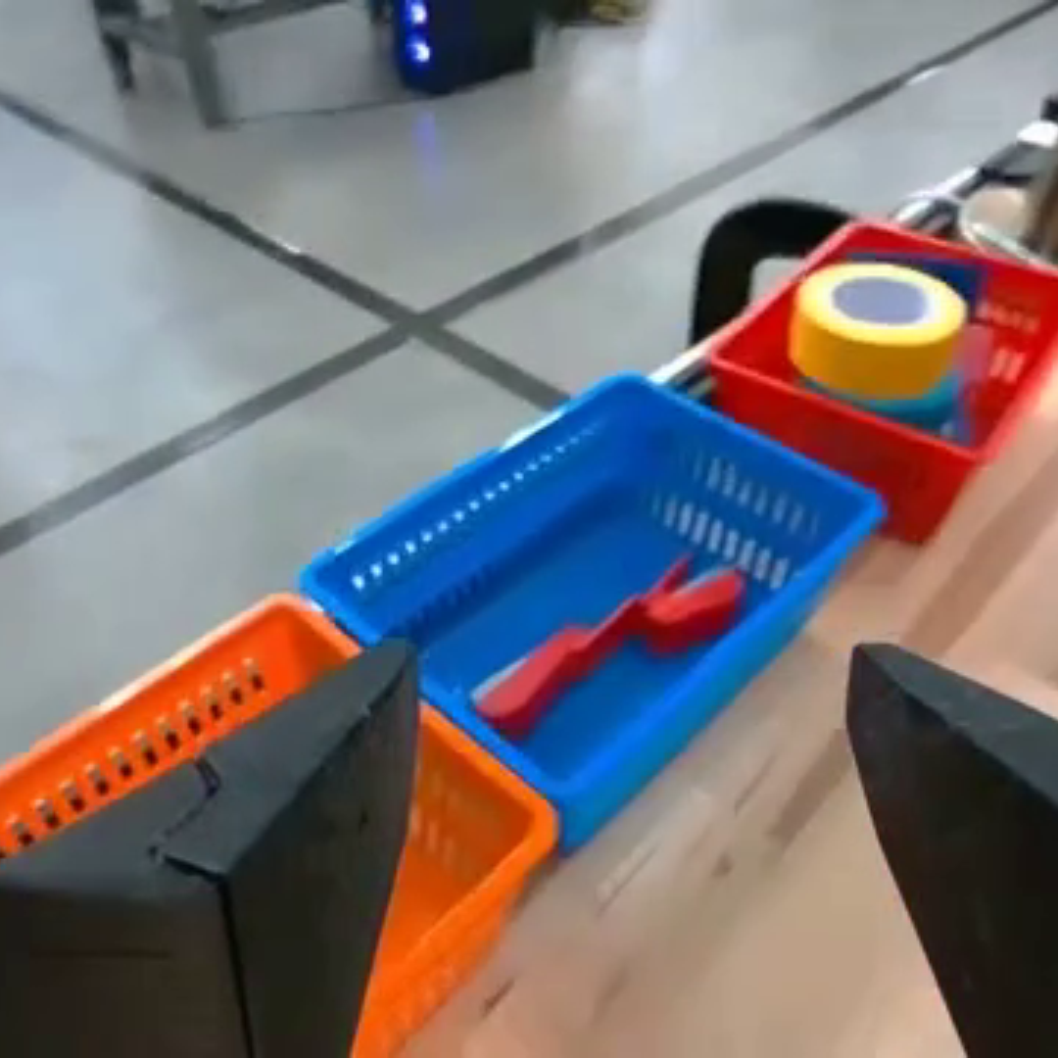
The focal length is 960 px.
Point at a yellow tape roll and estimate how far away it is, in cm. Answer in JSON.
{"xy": [877, 327], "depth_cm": 34.7}
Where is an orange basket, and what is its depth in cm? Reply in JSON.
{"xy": [477, 841], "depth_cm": 24.7}
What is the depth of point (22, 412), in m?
1.95
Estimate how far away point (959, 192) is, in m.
0.56
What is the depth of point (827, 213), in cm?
48.1
